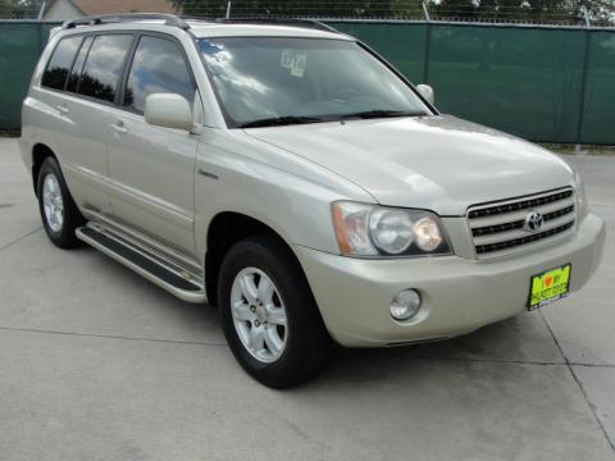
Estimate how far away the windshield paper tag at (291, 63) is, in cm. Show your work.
Edges: (294, 50), (294, 76)
Actual size ≈ 16.3 cm
Apparent size = 76 - 50 = 26 px
Focal length ≈ 680 px
Distance from the camera = focal length · actual size / apparent size = 680 · 16.3 / 26 = 426.3 cm
